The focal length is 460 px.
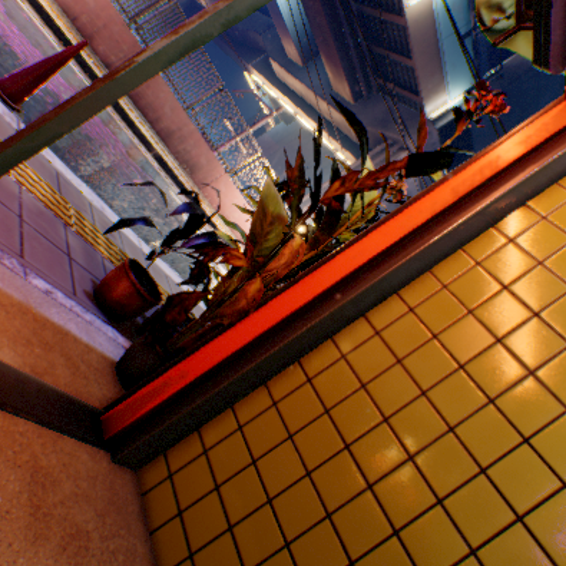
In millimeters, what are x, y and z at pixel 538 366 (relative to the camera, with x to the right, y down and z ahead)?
(876, 275, 1599)

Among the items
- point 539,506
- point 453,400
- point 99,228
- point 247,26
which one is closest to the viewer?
point 539,506

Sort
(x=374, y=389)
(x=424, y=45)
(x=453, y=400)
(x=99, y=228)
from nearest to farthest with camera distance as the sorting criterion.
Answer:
(x=453, y=400)
(x=374, y=389)
(x=99, y=228)
(x=424, y=45)

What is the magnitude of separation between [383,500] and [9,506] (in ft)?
3.64

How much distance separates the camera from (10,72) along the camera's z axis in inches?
172

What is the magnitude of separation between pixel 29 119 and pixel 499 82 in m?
20.0

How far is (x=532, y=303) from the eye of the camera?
1.71 m

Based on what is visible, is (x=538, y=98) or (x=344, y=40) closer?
(x=344, y=40)

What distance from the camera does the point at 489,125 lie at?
1965cm

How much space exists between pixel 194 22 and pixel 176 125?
1193 cm

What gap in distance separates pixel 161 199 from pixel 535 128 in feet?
22.7

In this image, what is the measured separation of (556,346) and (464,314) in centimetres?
32

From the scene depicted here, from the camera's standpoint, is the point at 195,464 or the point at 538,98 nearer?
the point at 195,464

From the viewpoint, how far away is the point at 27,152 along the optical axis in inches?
42.2

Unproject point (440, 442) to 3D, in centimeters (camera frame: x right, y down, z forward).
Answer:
(53, 52, 160)

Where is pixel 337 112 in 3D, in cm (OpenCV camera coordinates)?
(260, -818, 2104)

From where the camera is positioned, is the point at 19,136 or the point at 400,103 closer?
the point at 19,136

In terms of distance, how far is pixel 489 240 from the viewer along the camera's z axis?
191 cm

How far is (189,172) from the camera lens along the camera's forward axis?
13.2 m

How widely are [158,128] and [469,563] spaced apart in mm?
12264

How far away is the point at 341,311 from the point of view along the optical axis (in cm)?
188

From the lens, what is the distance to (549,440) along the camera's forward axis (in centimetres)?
148

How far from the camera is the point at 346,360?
1.89 m
